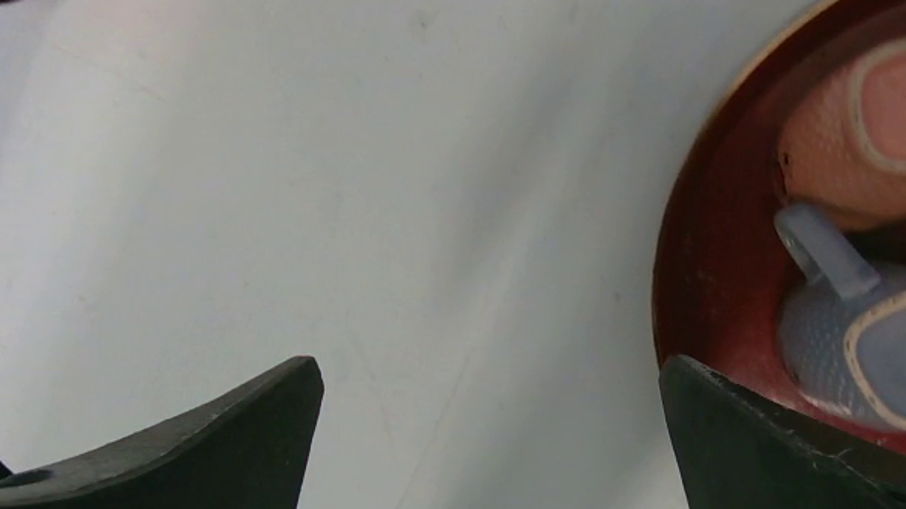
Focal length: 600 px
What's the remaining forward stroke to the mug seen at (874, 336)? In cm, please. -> 2.9
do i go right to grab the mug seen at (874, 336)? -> Yes.
